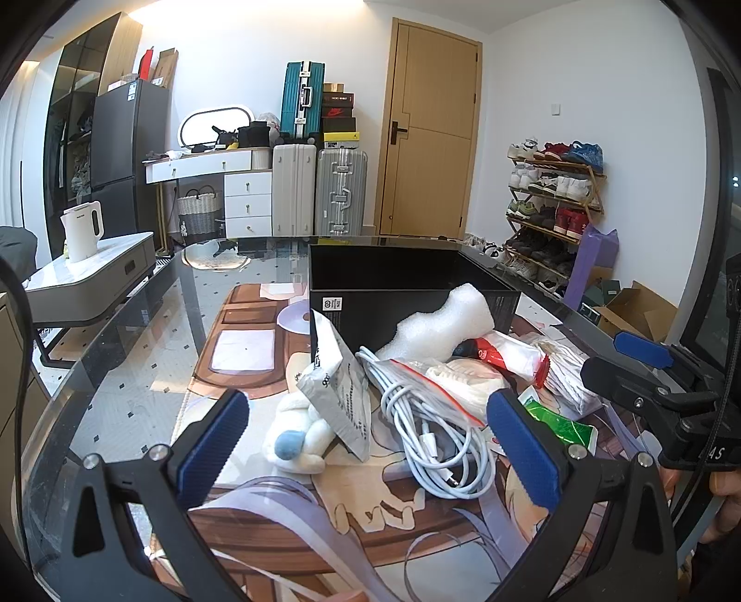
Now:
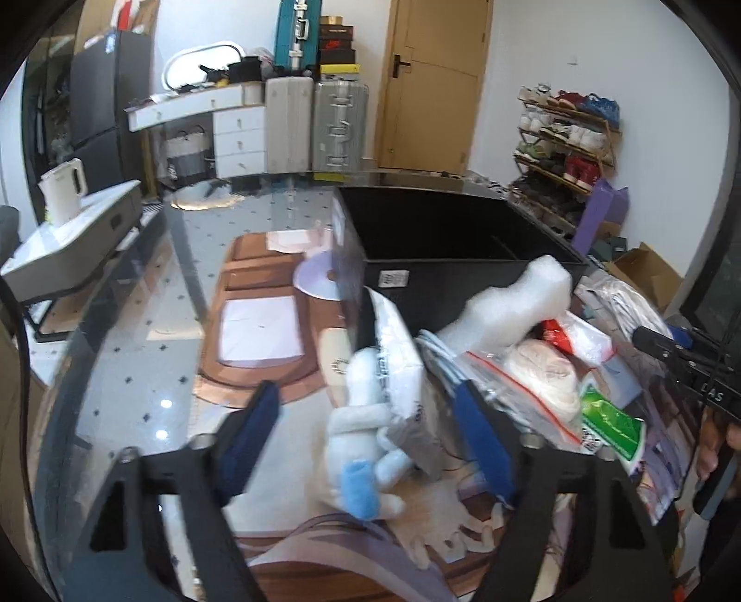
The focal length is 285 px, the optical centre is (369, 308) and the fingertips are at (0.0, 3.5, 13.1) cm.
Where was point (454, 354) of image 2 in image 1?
[378, 359]
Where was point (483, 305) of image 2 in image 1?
[408, 325]
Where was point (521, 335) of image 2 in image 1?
[445, 350]
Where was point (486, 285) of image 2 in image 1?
[414, 311]
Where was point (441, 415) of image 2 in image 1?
[376, 415]
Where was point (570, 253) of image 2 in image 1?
[502, 283]
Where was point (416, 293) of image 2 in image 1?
[352, 316]
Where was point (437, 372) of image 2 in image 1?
[374, 381]
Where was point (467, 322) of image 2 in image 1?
[397, 341]
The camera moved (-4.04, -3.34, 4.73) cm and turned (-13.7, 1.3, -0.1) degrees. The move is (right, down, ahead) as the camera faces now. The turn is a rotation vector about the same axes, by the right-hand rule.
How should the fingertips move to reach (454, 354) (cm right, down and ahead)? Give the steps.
In image 1: (378, 359)
Lens distortion: small
Without the rotation = (378, 359) rotated by (13.7, -1.3, 0.1) degrees = (371, 290)
Parallax in x = 371 − 454 = -83 px
Pixels from centre = 371 − 369 = 2 px
Depth = (focal length × move right − pixels from centre × move ahead) / parallax = (285 × (-4.04) − 2 × 4.73) / (-83) = (-1151.4 − 9.46) / (-83) = -1160.86 / (-83) = 14.0 cm
Right of the camera ≈ 4.4 cm
Down from the camera ≈ 2.4 cm
Offset = (right, down, depth) − fingertips = (4.4, 2.4, 14.0) − (0.0, 3.5, 13.1) = (4.4, -1.1, 0.9) cm
Between the fingers? maybe
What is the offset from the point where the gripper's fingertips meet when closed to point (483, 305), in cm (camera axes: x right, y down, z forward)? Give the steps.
In image 1: (408, 325)
Lens distortion: too large to triangulate
Depth by eye ≈ 14.9 cm
Right of the camera ≈ 6.3 cm
Down from the camera ≈ -0.1 cm
Offset = (right, down, depth) − fingertips = (6.3, -0.1, 14.9) − (0.0, 3.5, 13.1) = (6.3, -3.6, 1.8) cm
Between the fingers? no
